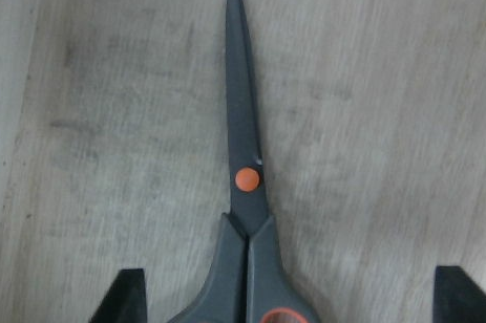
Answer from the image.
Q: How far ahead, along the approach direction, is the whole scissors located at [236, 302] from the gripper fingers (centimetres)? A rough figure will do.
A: 4cm
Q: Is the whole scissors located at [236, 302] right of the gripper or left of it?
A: left
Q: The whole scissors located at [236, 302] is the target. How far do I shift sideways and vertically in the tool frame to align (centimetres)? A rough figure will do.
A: left: 2cm, down: 3cm
